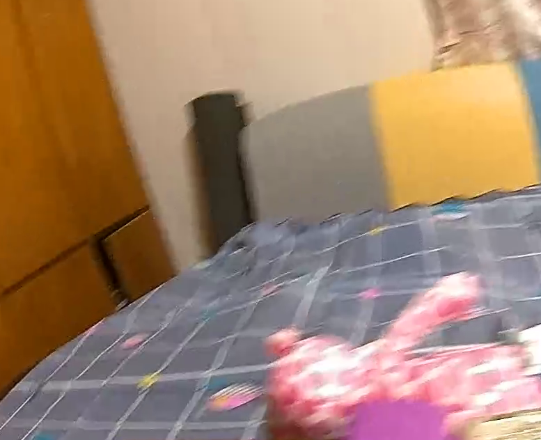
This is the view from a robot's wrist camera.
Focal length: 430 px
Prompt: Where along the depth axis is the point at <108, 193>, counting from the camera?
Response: Approximately 54.0 in.

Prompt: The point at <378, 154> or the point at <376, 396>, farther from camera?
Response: The point at <378, 154>.

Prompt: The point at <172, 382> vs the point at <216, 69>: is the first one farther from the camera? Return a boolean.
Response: False

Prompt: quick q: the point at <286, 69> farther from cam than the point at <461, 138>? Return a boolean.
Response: True

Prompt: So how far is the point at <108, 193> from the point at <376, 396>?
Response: Approximately 49.4 in.

